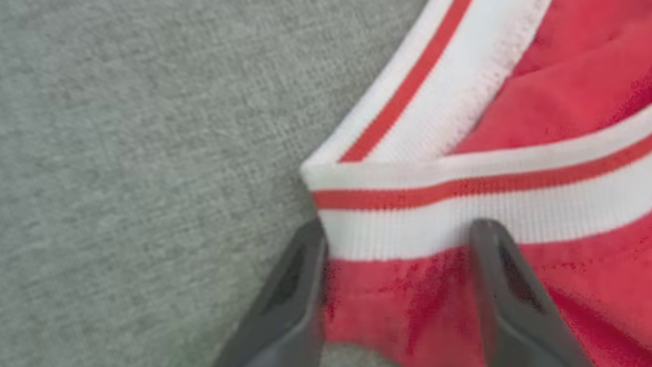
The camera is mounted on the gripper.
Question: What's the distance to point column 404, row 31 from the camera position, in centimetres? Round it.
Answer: 11 cm.

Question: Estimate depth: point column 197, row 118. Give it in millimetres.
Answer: 98 mm.

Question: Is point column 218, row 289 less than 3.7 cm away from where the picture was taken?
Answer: No.

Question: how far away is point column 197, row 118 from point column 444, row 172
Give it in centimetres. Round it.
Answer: 5 cm.

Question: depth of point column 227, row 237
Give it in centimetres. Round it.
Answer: 9 cm.

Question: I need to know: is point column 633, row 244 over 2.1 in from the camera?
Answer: Yes.

